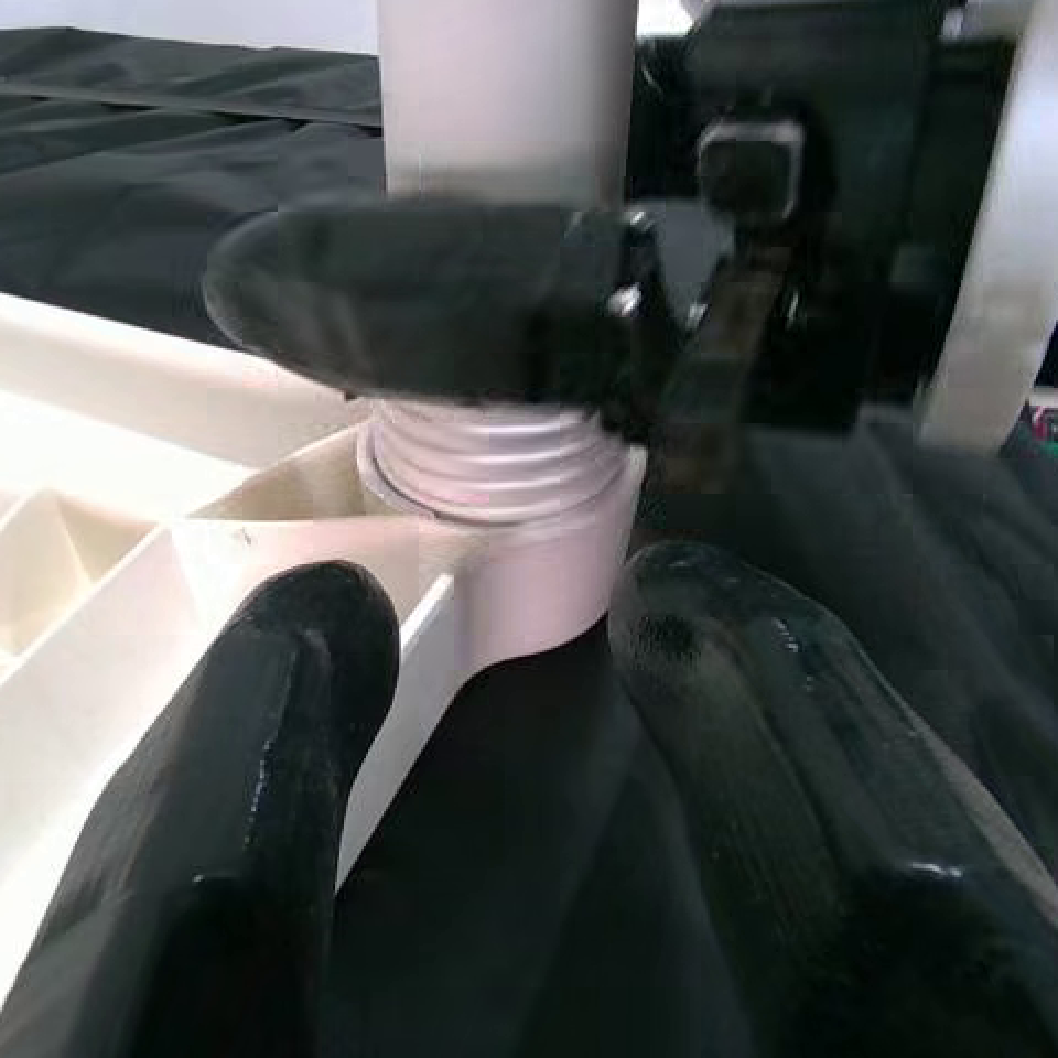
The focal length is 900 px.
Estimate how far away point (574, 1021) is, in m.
0.122
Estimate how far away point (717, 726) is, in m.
0.073
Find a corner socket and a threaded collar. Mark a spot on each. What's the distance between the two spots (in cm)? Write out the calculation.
Corner socket: at (519, 519), depth ≈ 14.6 cm
Threaded collar: at (486, 452), depth ≈ 13.9 cm
Gap across the image ≈ 1.2 cm
Depth gap = 14.6 - 13.9 = 0.7 cm
Straight-line distance = sqrt(gap across the image^2 + depth gap^2) = sqrt(1.2^2 + 0.7^2) = 1.4 cm
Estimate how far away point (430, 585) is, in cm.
14.7
